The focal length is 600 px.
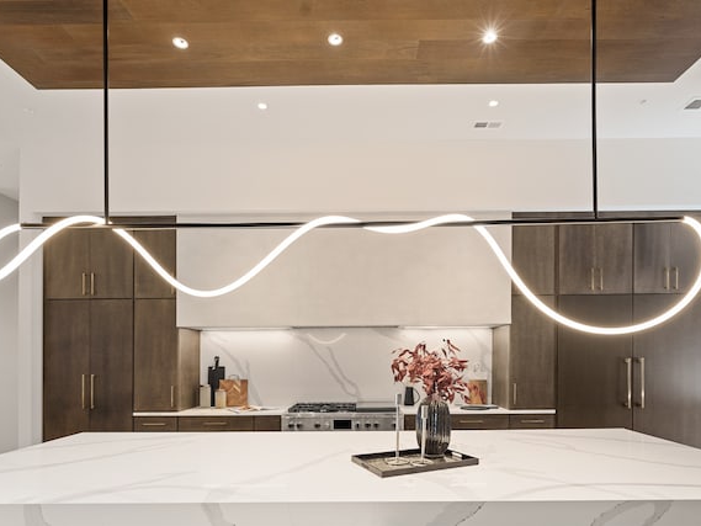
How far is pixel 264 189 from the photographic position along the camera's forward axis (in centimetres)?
456

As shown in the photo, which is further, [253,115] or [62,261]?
[62,261]

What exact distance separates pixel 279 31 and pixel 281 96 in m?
1.14

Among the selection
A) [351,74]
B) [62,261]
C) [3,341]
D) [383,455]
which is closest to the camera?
[383,455]

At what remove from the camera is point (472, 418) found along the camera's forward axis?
4335 mm

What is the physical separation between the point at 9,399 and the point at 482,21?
6328mm

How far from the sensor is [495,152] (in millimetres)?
4539

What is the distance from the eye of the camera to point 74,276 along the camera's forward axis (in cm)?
462

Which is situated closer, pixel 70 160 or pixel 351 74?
pixel 351 74

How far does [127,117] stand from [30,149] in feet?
3.90

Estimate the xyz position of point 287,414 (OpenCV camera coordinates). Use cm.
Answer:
(-46, 111, 439)

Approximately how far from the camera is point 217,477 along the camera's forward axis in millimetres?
2011

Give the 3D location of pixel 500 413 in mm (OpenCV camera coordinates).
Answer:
(1109, 1108, 4375)

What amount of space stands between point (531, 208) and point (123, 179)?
10.2 feet

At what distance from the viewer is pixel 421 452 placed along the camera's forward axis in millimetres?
2243

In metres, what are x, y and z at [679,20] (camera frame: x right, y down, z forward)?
(1.30, -0.96, 2.33)

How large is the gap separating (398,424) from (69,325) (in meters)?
3.33

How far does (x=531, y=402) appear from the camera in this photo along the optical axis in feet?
14.5

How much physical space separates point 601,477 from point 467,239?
274 cm

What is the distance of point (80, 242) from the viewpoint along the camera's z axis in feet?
15.1

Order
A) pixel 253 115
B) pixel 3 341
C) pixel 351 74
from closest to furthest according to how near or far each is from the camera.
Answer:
pixel 351 74, pixel 253 115, pixel 3 341

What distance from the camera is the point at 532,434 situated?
9.25 ft

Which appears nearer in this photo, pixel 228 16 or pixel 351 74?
pixel 228 16
